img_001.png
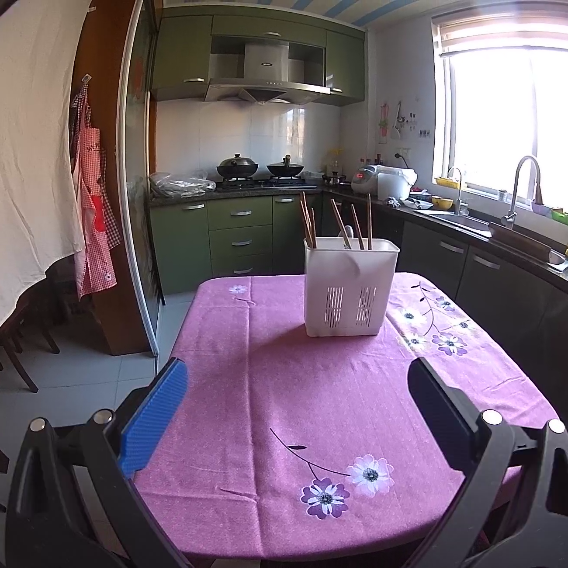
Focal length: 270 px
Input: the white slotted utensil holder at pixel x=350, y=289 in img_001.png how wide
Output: 13.9 centimetres
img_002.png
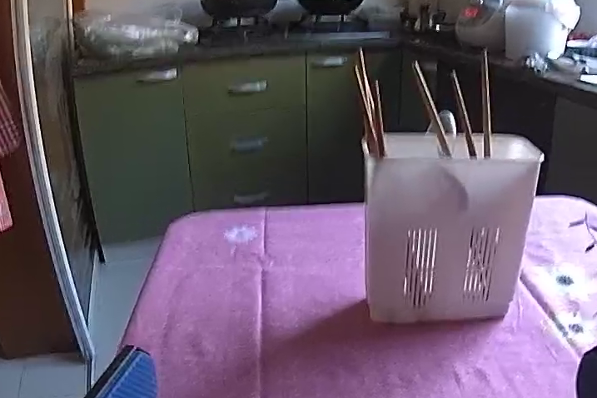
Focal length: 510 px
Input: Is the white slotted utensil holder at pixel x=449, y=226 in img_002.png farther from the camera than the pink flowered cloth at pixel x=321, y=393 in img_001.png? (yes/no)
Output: yes
